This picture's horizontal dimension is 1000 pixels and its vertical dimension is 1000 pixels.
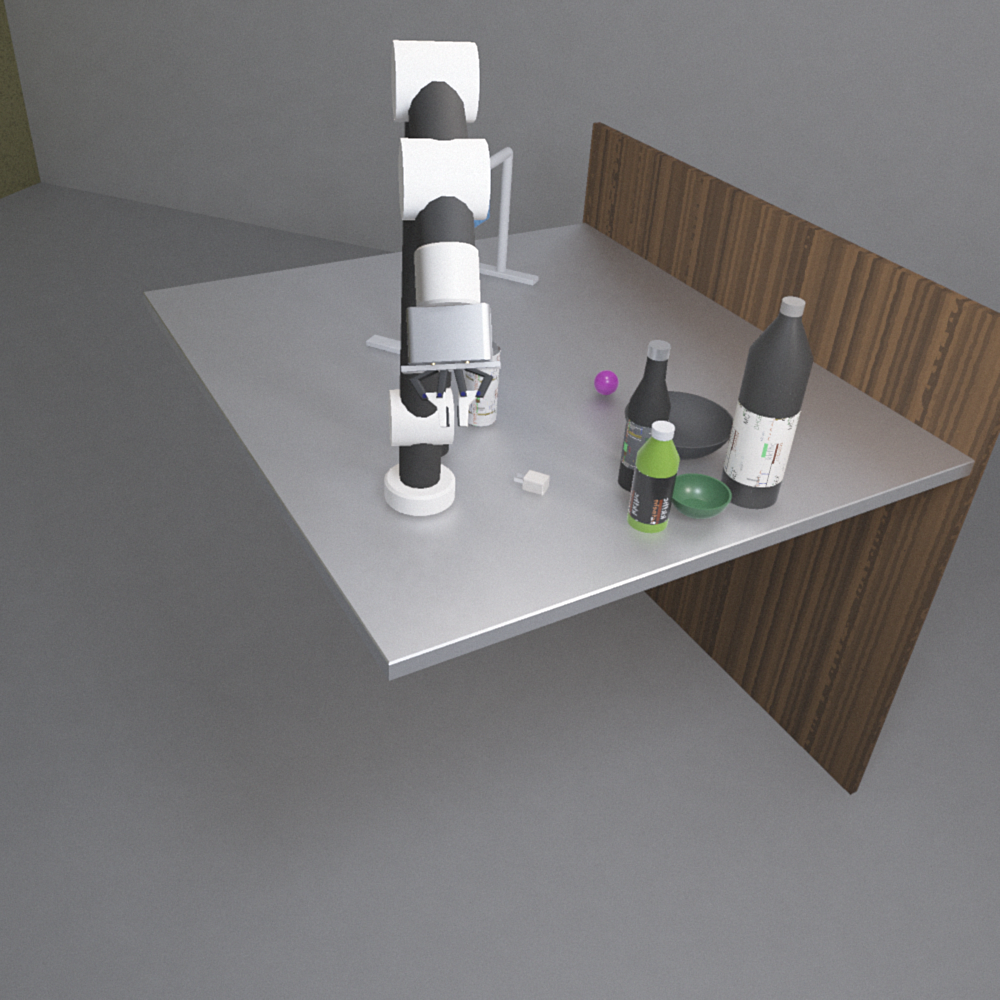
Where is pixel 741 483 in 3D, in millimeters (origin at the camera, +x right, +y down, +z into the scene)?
(352, -24, 1491)

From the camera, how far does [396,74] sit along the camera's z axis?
1021mm

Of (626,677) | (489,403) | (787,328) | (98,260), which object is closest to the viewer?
(787,328)

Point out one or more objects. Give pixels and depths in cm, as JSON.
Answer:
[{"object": "plug", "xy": [534, 482], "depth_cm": 149.7}, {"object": "ball", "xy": [606, 382], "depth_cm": 173.4}]

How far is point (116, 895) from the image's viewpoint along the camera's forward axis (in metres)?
1.845

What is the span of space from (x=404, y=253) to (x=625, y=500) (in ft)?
1.696

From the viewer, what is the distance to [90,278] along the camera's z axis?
3.977 metres

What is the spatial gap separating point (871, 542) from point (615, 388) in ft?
1.908

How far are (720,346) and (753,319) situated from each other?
0.436 feet

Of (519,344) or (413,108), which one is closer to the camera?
(413,108)

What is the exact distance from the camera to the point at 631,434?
4.847 feet

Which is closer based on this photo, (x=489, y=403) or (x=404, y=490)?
(x=404, y=490)

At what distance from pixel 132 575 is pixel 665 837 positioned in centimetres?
144.2

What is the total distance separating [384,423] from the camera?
1646mm

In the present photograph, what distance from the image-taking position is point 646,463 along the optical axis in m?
1.387

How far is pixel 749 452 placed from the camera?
1.459m

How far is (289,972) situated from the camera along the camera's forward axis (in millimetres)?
1746

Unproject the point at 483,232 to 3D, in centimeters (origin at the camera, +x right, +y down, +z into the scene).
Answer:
(-6.7, -109.1, 417.1)
